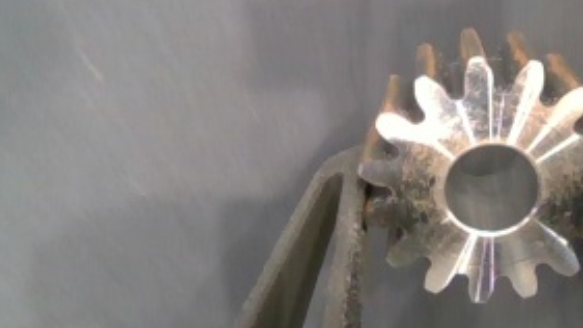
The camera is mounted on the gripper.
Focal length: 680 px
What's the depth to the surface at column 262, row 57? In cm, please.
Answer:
16.9
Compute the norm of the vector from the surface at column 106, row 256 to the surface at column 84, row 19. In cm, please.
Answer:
6.0
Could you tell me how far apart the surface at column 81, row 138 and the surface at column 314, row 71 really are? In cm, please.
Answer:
6.1
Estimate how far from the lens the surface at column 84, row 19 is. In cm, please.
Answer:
17.5
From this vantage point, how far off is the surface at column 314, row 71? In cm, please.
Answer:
16.8
